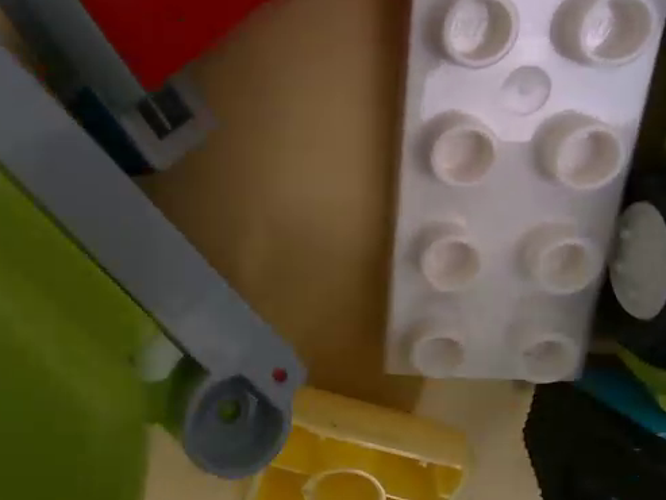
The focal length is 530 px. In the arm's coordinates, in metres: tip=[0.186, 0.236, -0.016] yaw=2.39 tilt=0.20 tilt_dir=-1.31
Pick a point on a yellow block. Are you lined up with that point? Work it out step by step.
Yellow block: at (358, 466)
Spot straight below the gripper: (285, 412)
Error right in the picture ≈ 0.013 m
Error up in the picture ≈ -0.005 m
Picture right, in the arm's axes = (cos(yaw), sin(yaw)) = (cos(2.39), sin(2.39)) = (-0.731, 0.683)
Picture up, in the arm's axes = (-sin(yaw), cos(yaw)) = (-0.683, -0.731)
Move = error right * picture right + error up * picture up = 0.013 * (-0.731, 0.683) + (-0.005) * (-0.683, -0.731) = (-0.006, 0.013) m
New position = tip + move = (0.186, 0.236) + (-0.006, 0.013) = (0.180, 0.249) m
Distance to move = sqrt((-0.006)^2 + 0.013^2) = 0.014 m
Lined up (within 0.02 m)? 0.014 < 0.02, so yes
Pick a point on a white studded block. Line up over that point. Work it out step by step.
White studded block: at (515, 149)
Spot straight below the gripper: (285, 412)
Error right in the picture ≈ 0.033 m
Error up in the picture ≈ 0.048 m
Picture right, in the arm's axes = (cos(yaw), sin(yaw)) = (cos(2.39), sin(2.39)) = (-0.731, 0.683)
Picture up, in the arm's axes = (-sin(yaw), cos(yaw)) = (-0.683, -0.731)
Move = error right * picture right + error up * picture up = 0.033 * (-0.731, 0.683) + 0.048 * (-0.683, -0.731) = (-0.057, -0.013) m
New position = tip + move = (0.186, 0.236) + (-0.057, -0.013) = (0.129, 0.223) m
Distance to move = sqrt((-0.057)^2 + (-0.013)^2) = 0.058 m
Lined up before the move (within 0.02 m)? 0.058 >= 0.02, so no
